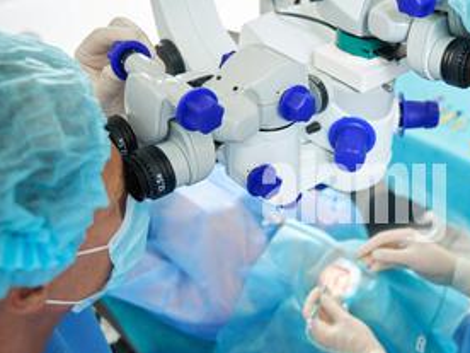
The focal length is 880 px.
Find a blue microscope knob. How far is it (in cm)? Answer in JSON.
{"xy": [351, 142], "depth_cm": 84.5}
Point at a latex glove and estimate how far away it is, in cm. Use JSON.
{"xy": [348, 340], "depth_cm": 115.5}
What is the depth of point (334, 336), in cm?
116.2
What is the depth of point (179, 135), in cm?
79.4
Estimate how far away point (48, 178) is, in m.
0.75
